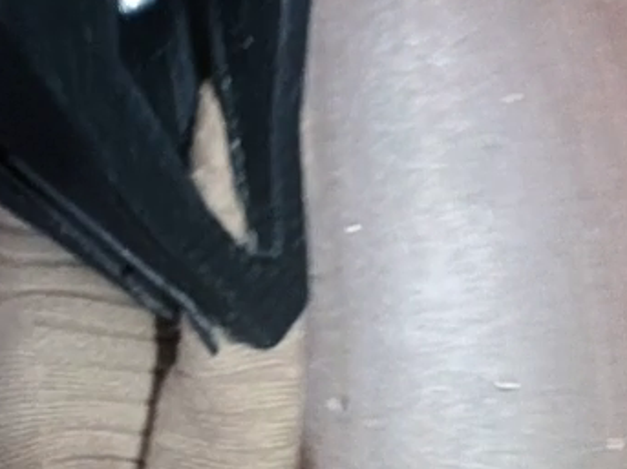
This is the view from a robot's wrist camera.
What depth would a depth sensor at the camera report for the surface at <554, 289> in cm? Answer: 13.2 cm
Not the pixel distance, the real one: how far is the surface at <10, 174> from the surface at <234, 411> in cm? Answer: 5.6 cm
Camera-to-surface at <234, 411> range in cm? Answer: 10.5 cm
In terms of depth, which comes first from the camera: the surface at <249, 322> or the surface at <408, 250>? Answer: the surface at <249, 322>
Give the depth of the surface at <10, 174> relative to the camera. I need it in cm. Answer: 7.9 cm
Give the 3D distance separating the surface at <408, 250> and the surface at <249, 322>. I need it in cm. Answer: 4.5 cm
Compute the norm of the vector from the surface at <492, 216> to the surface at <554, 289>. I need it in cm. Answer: 2.2 cm
